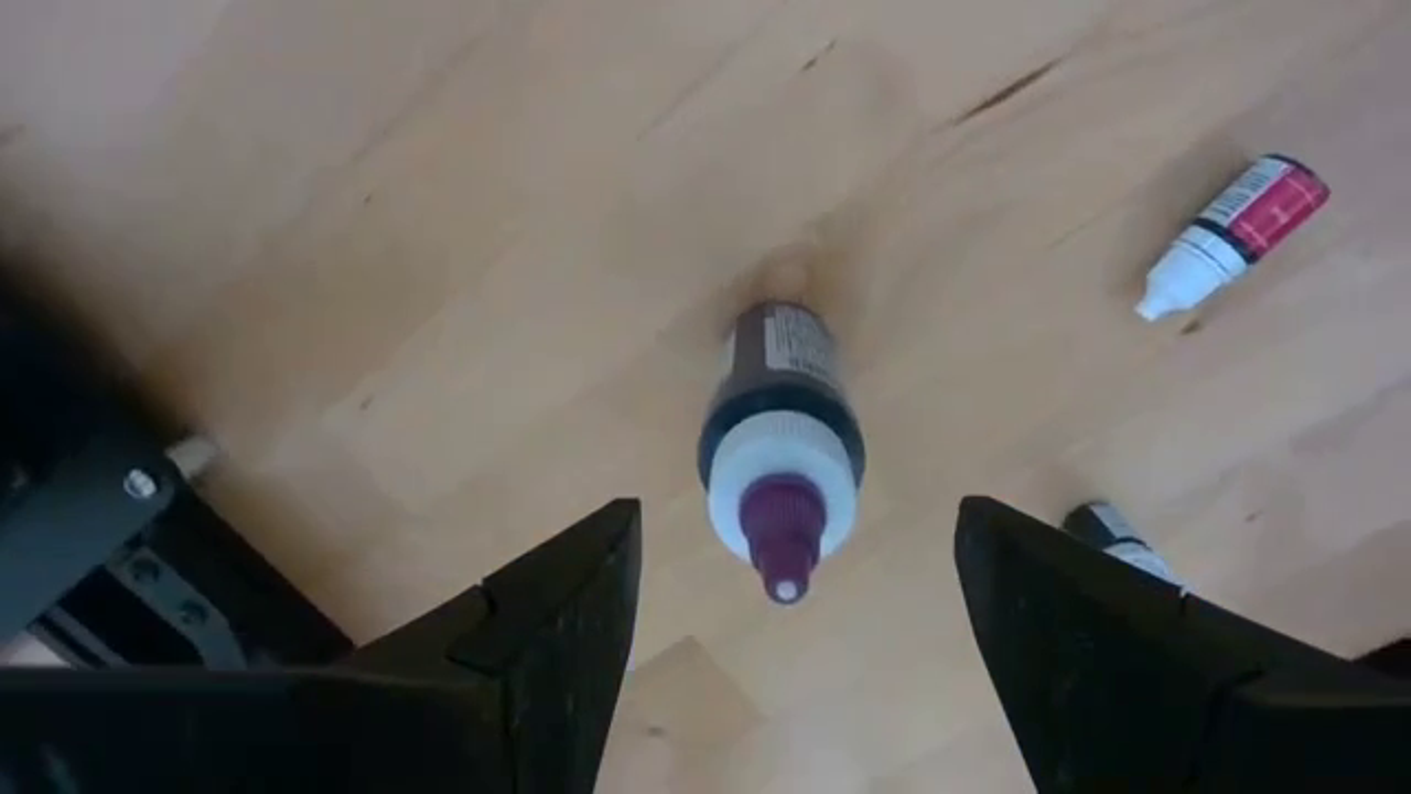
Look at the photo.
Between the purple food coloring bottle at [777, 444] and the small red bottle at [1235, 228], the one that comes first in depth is the purple food coloring bottle.
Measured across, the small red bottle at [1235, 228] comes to 1.9 centimeters.
